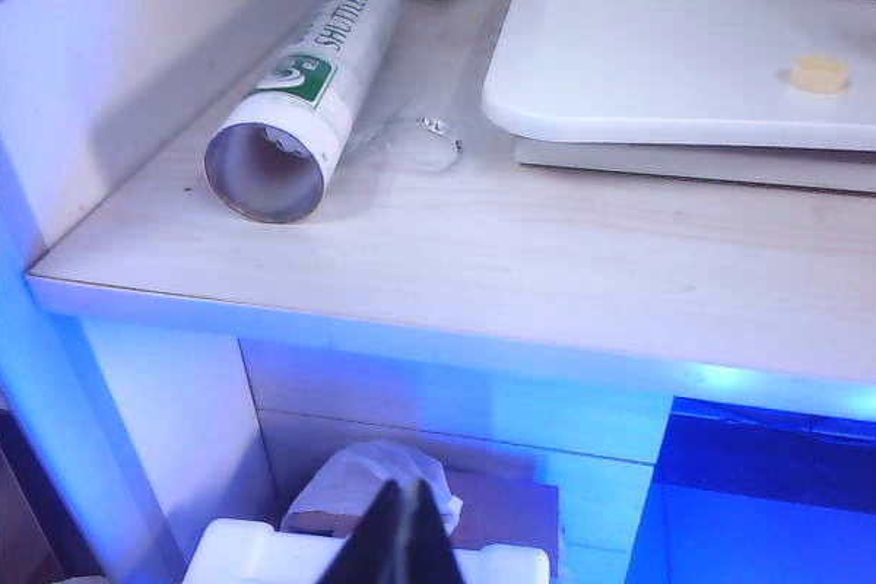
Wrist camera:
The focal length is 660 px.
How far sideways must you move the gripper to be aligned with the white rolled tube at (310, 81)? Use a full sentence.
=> Taken left-right from the claw, the white rolled tube at (310, 81) is located 97 mm to the left.
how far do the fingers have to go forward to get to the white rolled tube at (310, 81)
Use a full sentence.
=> Looking down the gripper's axis, the fingertips are behind the white rolled tube at (310, 81) by 342 mm.
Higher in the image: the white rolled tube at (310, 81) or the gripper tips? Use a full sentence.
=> In the image, the white rolled tube at (310, 81) appears higher than the gripper tips.
